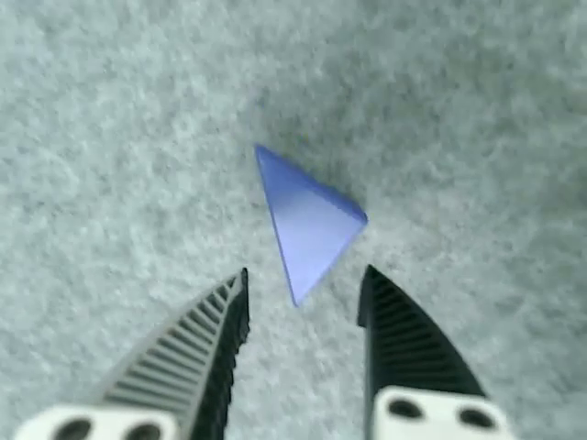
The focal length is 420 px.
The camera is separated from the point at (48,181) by 16.8 cm.
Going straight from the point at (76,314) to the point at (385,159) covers 14.9 cm.
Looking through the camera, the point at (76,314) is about 18.8 cm away.
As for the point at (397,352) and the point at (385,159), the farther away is the point at (385,159).
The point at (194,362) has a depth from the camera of 8.8 cm.
